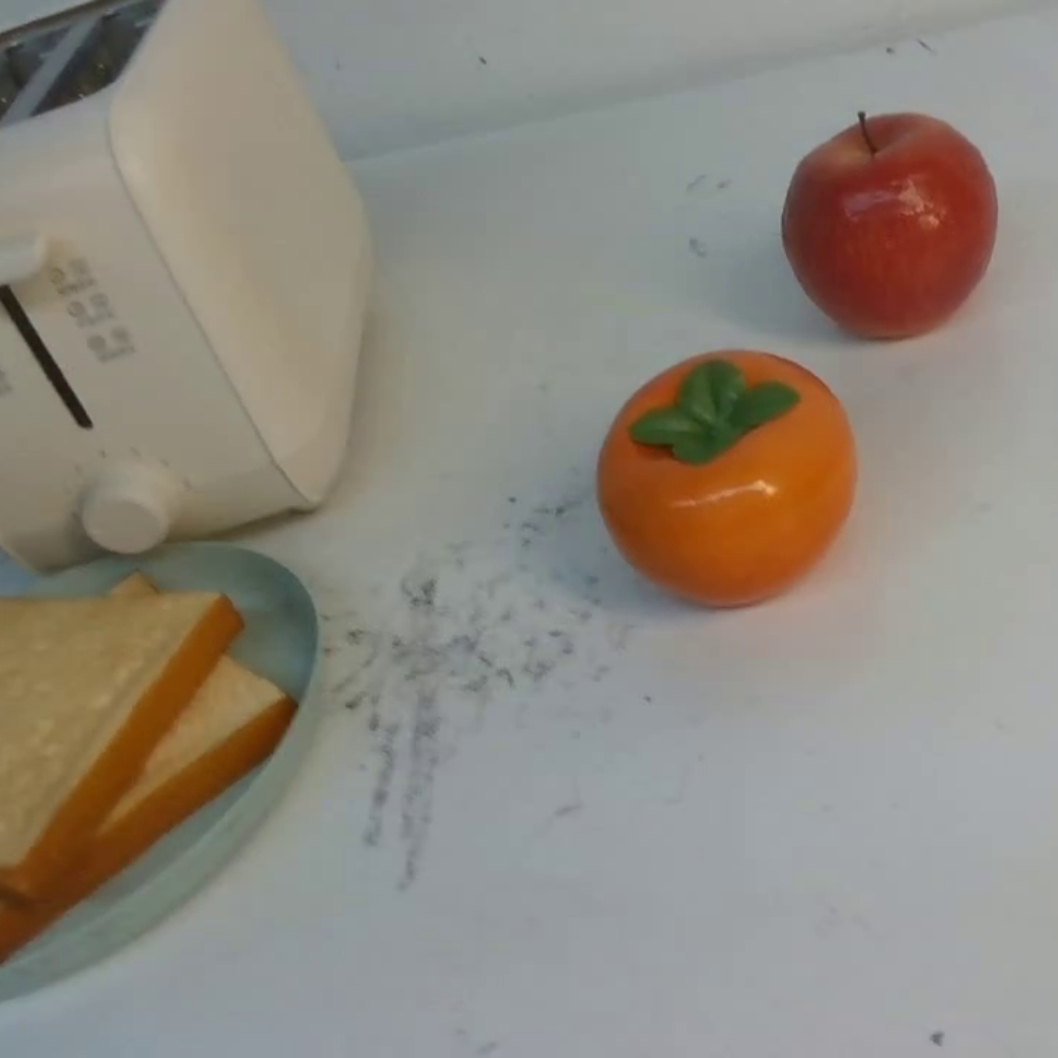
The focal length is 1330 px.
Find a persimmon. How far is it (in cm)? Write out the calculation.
Pixel: (728, 453)
Edges: (636, 568), (821, 383)
Apparent size = √((821 − 636)² + (568 − 383)²) = 262 px
True size ≈ 8.1 cm
Distance from the camera = focal length × true size / apparent size = 1330 × 8.1 / 262 = 41.1 cm
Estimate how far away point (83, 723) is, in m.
0.402
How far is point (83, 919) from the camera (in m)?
0.382
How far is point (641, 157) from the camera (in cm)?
71.8
